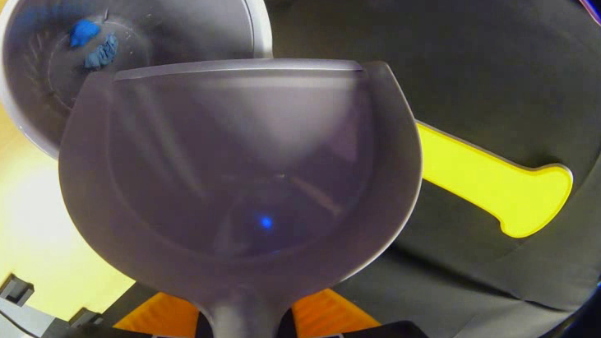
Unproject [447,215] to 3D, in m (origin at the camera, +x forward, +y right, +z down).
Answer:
(0.368, 0.239, 0.083)

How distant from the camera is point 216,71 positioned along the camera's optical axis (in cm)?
15.1

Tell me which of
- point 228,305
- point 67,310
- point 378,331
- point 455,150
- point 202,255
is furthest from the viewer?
point 67,310

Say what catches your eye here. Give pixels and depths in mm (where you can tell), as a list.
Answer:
- bin [130, 31]
- dustpan [241, 171]: 161 mm

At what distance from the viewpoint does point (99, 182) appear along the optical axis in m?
0.12

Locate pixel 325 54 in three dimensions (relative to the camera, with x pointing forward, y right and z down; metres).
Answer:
(0.290, 0.037, -0.154)

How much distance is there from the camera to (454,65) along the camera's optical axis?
195mm

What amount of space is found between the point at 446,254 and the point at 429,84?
38.0cm

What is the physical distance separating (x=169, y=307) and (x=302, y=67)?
0.17 m

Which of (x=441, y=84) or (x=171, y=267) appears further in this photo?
(x=441, y=84)

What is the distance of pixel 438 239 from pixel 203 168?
44.2cm

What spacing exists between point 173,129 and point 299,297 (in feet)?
0.43

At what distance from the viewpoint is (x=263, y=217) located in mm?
155

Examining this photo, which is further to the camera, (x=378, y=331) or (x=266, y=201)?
(x=266, y=201)

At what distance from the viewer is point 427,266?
0.48 meters

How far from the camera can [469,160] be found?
0.796 ft

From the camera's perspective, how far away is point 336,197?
164 millimetres

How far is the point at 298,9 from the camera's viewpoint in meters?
0.26
